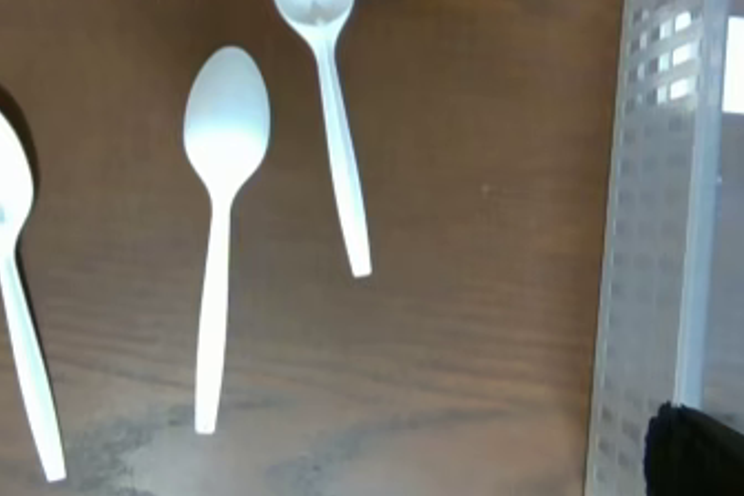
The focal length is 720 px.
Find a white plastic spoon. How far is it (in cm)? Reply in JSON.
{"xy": [224, 116], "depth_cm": 31.5}
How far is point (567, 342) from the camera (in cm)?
32.6
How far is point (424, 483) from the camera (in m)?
0.319
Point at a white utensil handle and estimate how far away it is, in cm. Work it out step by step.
Pixel: (38, 401)
Edge pixels: (7, 256), (55, 479)
Size in the image = √((55 - 7)² + (479 - 256)²) = 228 px
Physical size ≈ 9.9 cm
Distance from the camera = focal length · physical size / size in the image = 720 · 9.9 / 228 = 31.3 cm
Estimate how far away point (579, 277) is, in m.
0.328
